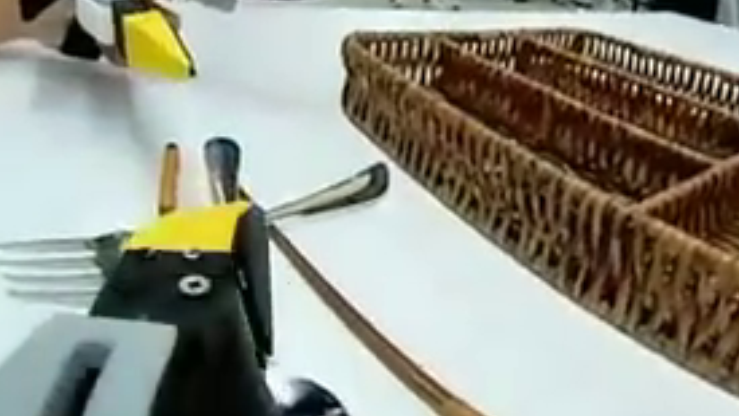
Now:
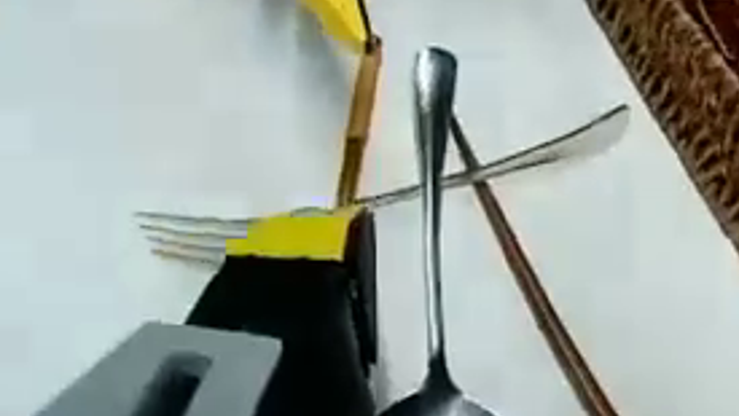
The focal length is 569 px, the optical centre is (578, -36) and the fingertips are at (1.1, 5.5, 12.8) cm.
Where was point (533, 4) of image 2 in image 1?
[294, 112]
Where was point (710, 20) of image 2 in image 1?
[455, 112]
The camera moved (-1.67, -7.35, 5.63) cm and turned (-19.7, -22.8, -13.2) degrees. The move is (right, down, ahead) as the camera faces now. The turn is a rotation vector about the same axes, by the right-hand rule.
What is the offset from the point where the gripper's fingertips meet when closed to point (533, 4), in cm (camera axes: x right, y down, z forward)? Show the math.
Same point in image 1: (294, 112)
Lens distortion: too large to triangulate
Depth ≈ 32.2 cm
Right of the camera = (x - centre x) · depth / focal length = (533 - 578) · 32.2 / 569 = -2.5 cm
Down from the camera = (y - centre y) · depth / focal length = (4 - (-36)) · 32.2 / 569 = 2.3 cm
From the fingertips = (right, down, depth) - fingertips = (-2.5, 2.3, 32.2) - (1.1, 5.5, 12.8) = (-3.6, -3.2, 19.4) cm
Would the fingertips close on that exact spot? no
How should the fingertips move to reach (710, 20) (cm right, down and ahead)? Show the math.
Same point in image 1: (455, 112)
Lens distortion: small
Without the rotation = (455, 112) rotated by (19.7, 22.8, 13.2) degrees = (678, -93)
Shift in y = -93 - 20 = -113 px
Pixels from centre = -93 - (-36) = -57 px
Depth = (focal length · move down - pixels from centre · move ahead) / shift = (569 · (-7.35) - (-57) · 5.63) / (-113) = (-4182.15 - (-320.91)) / (-113) = -3861.24 / (-113) = 34.2 cm
Right of the camera ≈ 8.1 cm
Down from the camera ≈ 3.4 cm
From the fingertips = (right, down, depth) - fingertips = (8.1, 3.4, 34.2) - (1.1, 5.5, 12.8) = (7.0, -2.1, 21.4) cm
Would the fingertips close on that exact spot? no
